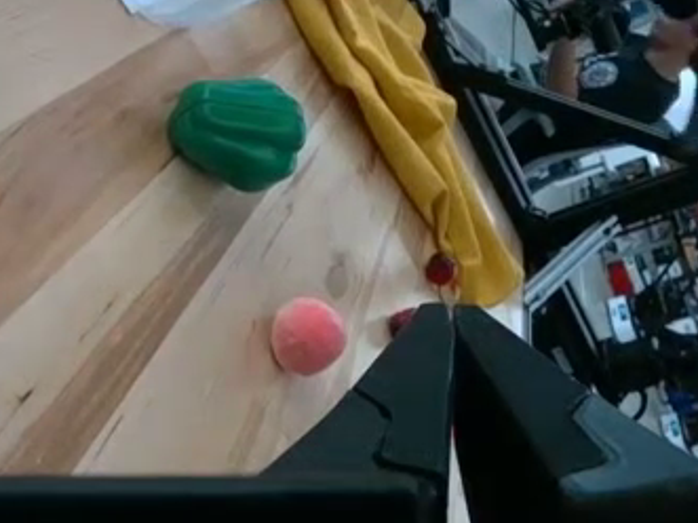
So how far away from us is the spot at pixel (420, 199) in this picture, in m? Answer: 0.528
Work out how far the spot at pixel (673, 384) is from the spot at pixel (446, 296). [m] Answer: 0.492
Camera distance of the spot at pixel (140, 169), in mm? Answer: 270
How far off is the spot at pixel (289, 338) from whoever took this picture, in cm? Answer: 30.6
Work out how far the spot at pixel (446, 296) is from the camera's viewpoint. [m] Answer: 0.530
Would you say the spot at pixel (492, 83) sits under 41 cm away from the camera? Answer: No
